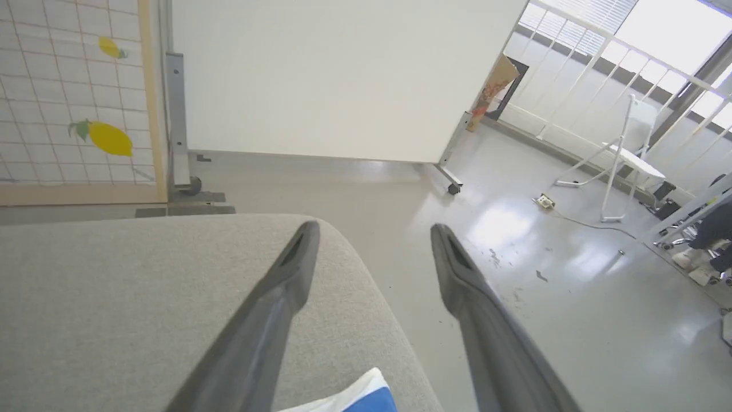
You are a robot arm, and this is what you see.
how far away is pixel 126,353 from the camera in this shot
The depth is 22.6 centimeters.
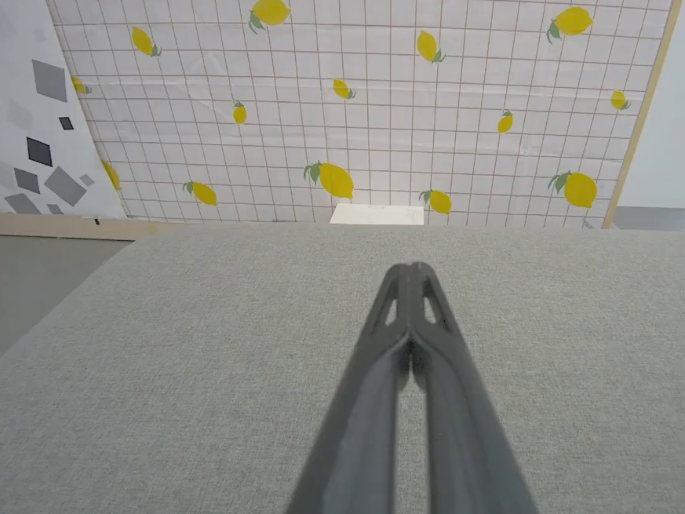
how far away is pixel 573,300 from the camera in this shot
The depth is 29.9 centimeters.
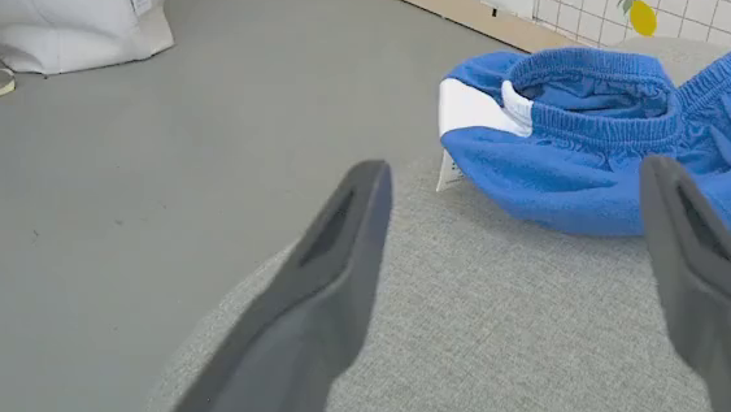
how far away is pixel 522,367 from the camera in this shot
The depth is 25.6 centimeters.
